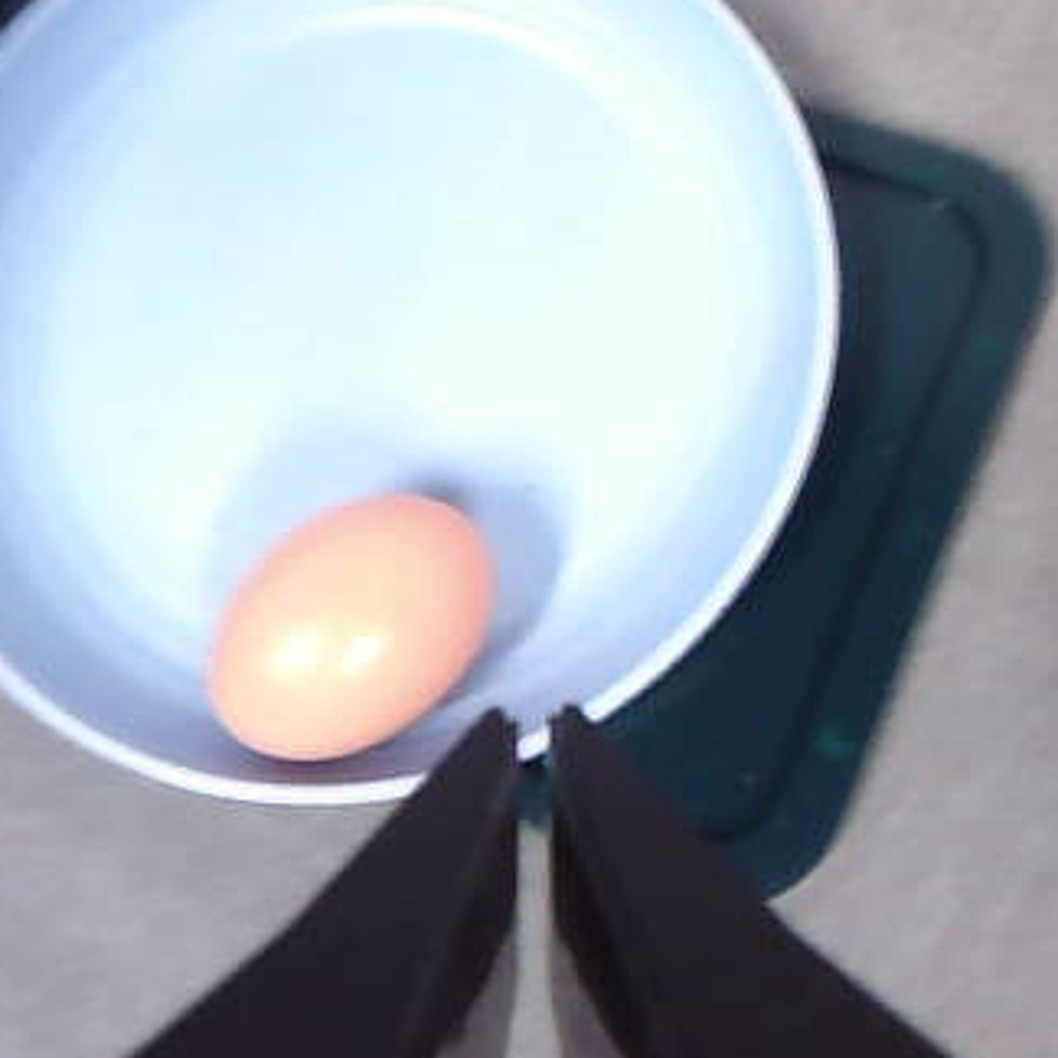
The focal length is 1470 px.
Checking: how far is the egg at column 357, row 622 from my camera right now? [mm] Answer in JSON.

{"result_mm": 271}

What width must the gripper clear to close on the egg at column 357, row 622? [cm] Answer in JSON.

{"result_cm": 4.2}

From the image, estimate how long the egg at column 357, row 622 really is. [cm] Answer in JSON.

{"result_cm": 5.8}

